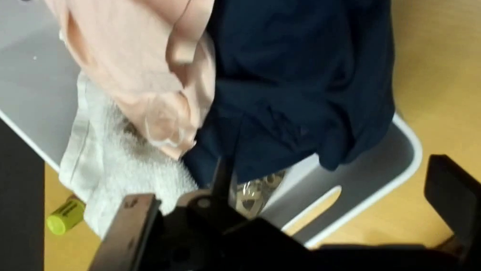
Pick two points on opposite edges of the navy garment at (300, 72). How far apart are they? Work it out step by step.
Actual size ≈ 14.2 cm
Endpoints: (217, 72), (391, 72)
Apparent size = 391 - 217 = 174 px
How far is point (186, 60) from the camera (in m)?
0.246
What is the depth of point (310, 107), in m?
0.295
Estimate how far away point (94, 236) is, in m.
0.633
